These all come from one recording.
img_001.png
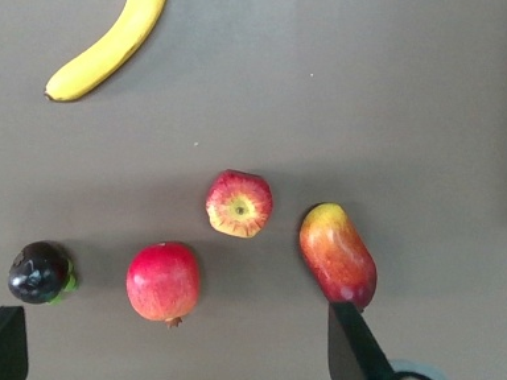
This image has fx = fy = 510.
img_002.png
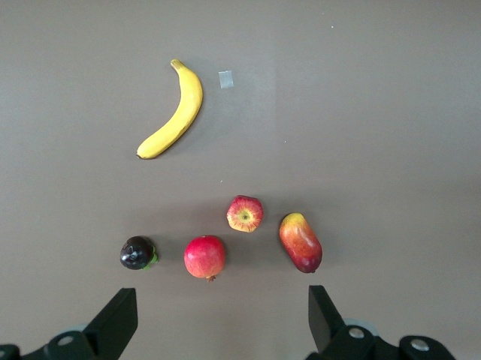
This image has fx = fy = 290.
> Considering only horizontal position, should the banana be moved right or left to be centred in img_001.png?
right
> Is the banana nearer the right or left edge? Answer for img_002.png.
left
